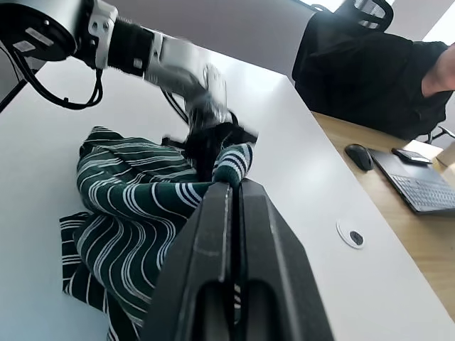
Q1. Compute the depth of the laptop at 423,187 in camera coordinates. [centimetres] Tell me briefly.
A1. Looking through the camera, the laptop at 423,187 is about 68.0 centimetres away.

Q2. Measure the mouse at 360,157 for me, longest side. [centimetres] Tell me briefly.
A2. The physical length of the mouse at 360,157 comes to roughly 9.7 centimetres.

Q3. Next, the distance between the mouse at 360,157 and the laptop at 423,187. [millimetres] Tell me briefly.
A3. Between the mouse at 360,157 and the laptop at 423,187, the distance is 229 millimetres.

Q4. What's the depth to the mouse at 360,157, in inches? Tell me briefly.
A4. Along the camera's viewing axis, the mouse at 360,157 is 26.2 inches out.

